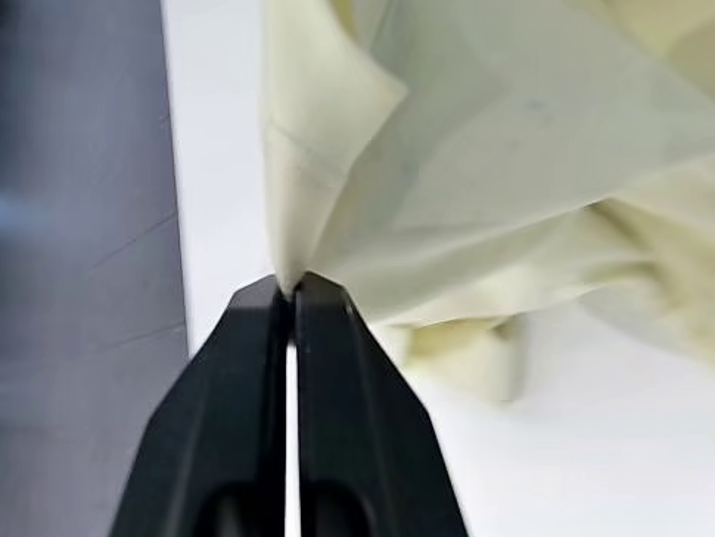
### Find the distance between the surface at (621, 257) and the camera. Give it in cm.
17.9 cm

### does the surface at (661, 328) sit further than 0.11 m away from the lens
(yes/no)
yes

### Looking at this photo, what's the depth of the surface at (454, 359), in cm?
24.8 cm

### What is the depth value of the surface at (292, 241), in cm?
8.1 cm

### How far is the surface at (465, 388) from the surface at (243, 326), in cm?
20.4 cm

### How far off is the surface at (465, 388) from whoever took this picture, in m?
0.251 m

